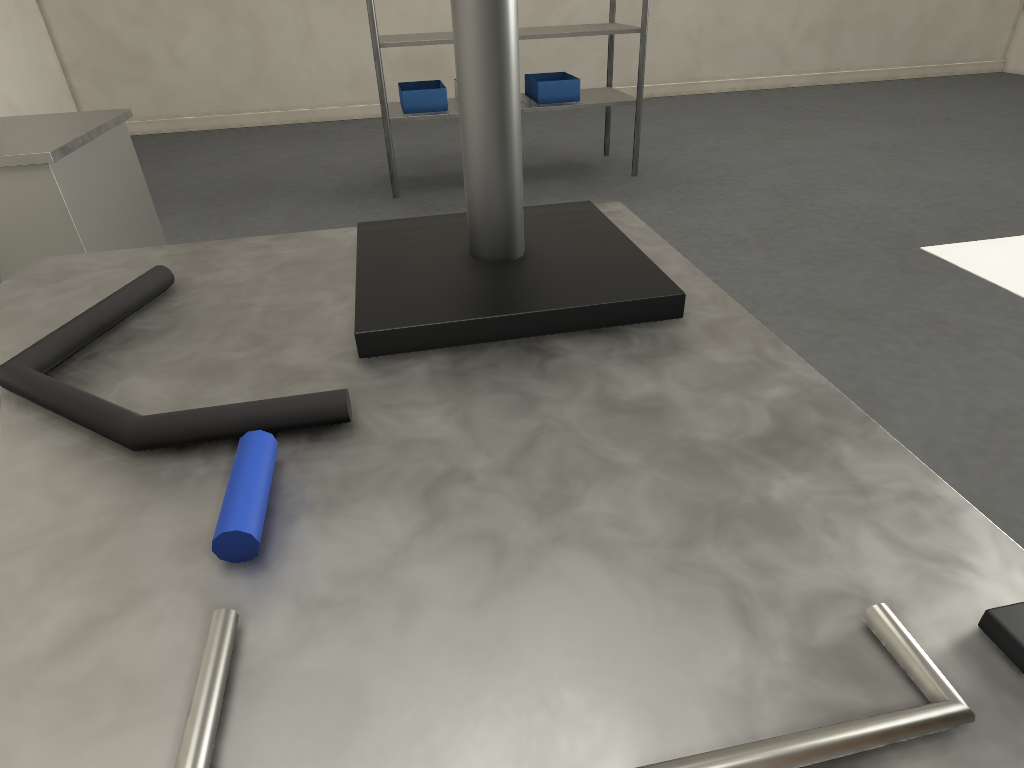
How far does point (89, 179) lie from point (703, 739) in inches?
95.50

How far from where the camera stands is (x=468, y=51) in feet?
2.142

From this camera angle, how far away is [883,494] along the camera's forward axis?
456 mm

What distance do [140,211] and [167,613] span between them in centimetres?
250.9

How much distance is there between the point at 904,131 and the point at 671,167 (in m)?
2.211

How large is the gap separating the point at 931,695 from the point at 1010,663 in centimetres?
6.2

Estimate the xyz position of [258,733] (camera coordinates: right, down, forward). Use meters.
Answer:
(-0.130, 0.179, 0.327)

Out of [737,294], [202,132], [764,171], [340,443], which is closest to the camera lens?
[340,443]

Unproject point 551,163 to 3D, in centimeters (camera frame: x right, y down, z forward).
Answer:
(28.9, -161.6, 466.8)

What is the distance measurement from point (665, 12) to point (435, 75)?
2430 mm

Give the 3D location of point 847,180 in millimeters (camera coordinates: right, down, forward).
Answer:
(2128, -1291, 4039)

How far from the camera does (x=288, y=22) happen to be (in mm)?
5905

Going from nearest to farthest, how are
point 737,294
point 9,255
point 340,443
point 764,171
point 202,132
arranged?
point 340,443 → point 9,255 → point 737,294 → point 764,171 → point 202,132

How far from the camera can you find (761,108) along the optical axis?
20.207 feet

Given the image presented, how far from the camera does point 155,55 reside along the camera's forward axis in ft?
19.162

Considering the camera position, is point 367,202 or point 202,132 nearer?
point 367,202

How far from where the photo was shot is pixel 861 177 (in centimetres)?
408.4

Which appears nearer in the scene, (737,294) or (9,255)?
(9,255)

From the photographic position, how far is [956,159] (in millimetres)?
4364

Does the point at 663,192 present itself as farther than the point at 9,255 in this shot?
Yes

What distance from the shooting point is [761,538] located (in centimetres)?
42.5

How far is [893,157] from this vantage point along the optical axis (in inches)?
175.86

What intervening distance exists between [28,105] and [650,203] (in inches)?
198.40
